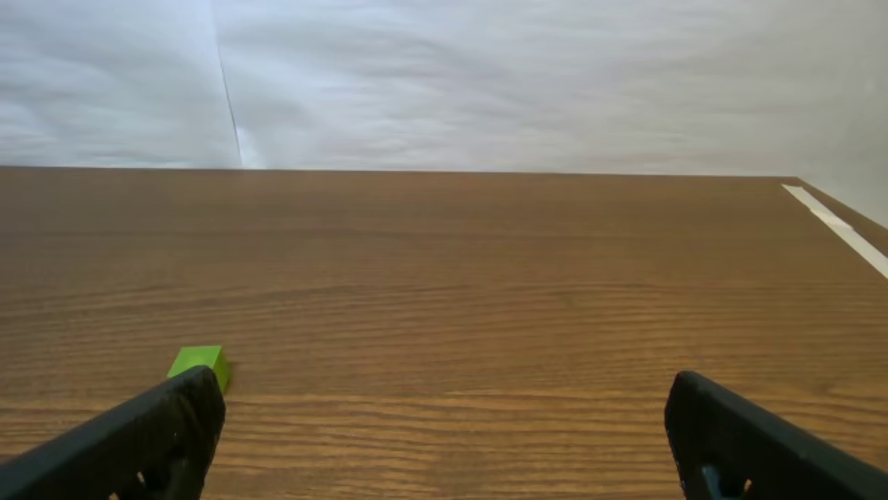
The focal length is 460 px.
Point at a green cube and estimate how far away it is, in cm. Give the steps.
Pixel: (201, 354)
Opposite edges: (177, 357), (229, 371)
Apparent size = sqrt((229 - 177)^2 + (371 - 357)^2) = 54 px
Real size ≈ 3.4 cm
Distance from the camera = focal length * real size / apparent size = 460 * 3.4 / 54 = 29.0 cm
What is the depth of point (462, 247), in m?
0.480
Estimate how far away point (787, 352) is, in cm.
36.3
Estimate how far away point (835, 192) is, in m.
0.701
